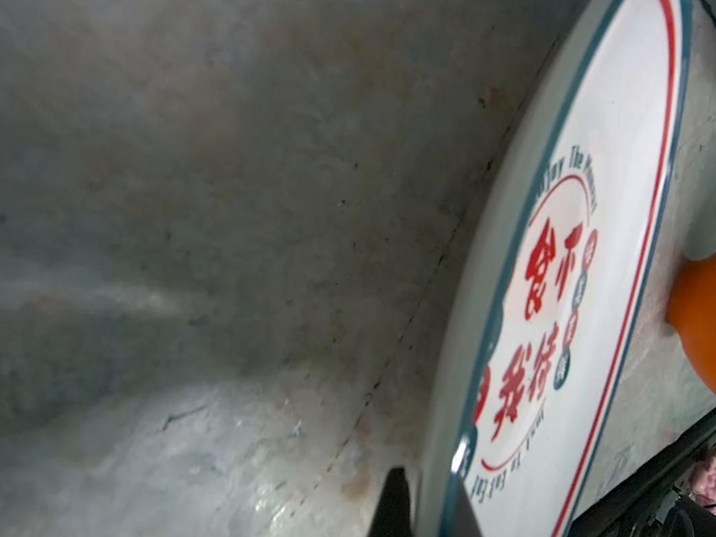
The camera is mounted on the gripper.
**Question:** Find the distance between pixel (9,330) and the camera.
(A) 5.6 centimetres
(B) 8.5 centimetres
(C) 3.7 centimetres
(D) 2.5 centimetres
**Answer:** B

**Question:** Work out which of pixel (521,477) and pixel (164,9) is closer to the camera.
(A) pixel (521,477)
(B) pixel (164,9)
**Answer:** B

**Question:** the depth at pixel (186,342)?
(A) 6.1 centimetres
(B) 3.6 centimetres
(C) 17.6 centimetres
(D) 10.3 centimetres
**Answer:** D

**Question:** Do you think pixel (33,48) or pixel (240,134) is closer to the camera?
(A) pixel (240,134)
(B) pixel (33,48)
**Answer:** B

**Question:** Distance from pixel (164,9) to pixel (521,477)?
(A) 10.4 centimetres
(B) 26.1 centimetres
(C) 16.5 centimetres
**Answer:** C

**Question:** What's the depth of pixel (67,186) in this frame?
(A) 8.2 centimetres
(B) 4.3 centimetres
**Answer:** A

